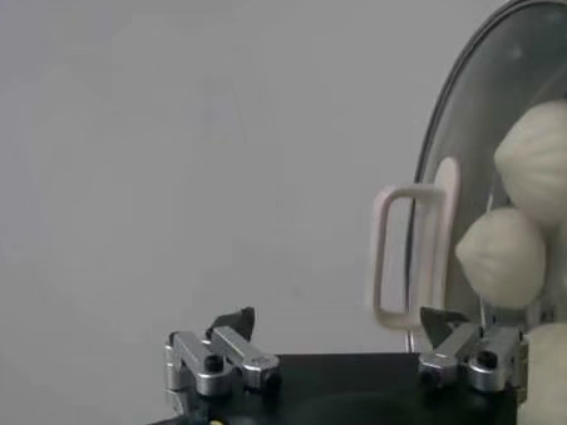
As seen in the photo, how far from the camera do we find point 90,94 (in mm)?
590

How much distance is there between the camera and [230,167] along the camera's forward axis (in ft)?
1.856

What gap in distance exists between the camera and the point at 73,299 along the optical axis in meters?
0.590

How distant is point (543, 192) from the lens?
24.0 centimetres

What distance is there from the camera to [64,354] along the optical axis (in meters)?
0.587

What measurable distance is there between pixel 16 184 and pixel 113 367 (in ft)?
0.946

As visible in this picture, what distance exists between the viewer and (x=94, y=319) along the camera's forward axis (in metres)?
0.584

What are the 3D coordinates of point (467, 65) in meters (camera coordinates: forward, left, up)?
(0.285, -0.131, 0.105)

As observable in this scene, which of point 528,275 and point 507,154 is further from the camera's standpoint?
point 528,275

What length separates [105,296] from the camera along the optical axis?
58.3 centimetres

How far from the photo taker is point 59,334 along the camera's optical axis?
590 millimetres

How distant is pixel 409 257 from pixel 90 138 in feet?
1.512

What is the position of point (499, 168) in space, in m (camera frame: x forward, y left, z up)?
(0.262, -0.143, 0.029)

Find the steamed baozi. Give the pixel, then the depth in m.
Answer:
[553, 157], 0.230 m

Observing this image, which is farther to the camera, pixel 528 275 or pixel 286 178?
pixel 286 178

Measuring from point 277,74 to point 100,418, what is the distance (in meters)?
0.520

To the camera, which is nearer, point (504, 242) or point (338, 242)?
point (504, 242)

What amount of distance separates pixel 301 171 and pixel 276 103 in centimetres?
9.7
